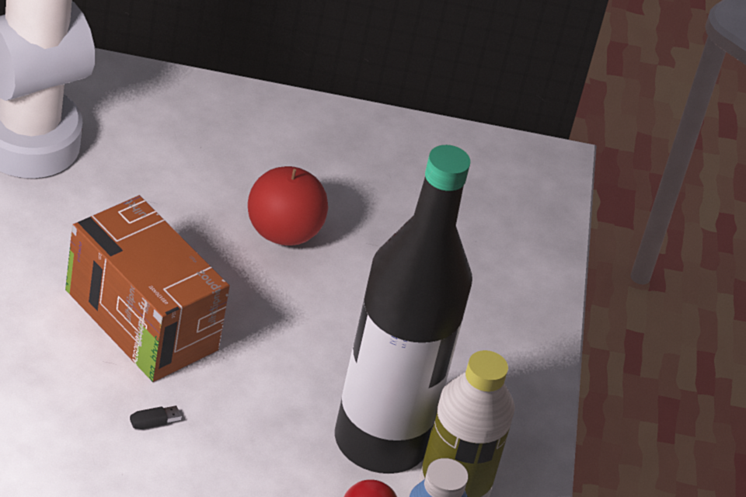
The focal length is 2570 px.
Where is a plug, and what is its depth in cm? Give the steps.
Position in the image: (155, 417)
Edges: (131, 421), (179, 412)
Span in pixels = sqrt((179 - 131)^2 + (421 - 412)^2) = 49 px
Actual span: about 3.9 cm
Distance = focal length * actual span / span in pixels = 2570 * 3.9 / 49 = 204.6 cm
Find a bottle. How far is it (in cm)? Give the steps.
Position in the image: (473, 422)
Edges: (460, 463), (492, 351)
Span in pixels = sqrt((492 - 460)^2 + (463 - 351)^2) = 116 px
Actual span: about 9.3 cm
Distance = focal length * actual span / span in pixels = 2570 * 9.3 / 116 = 206.0 cm
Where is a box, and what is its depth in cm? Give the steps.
Position in the image: (146, 287)
Edges: (83, 219), (209, 353)
Span in pixels = sqrt((209 - 83)^2 + (353 - 219)^2) = 184 px
Actual span: about 14.7 cm
Distance = focal length * actual span / span in pixels = 2570 * 14.7 / 184 = 205.3 cm
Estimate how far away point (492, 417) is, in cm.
192.6
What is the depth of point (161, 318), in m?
1.99
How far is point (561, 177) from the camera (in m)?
2.29
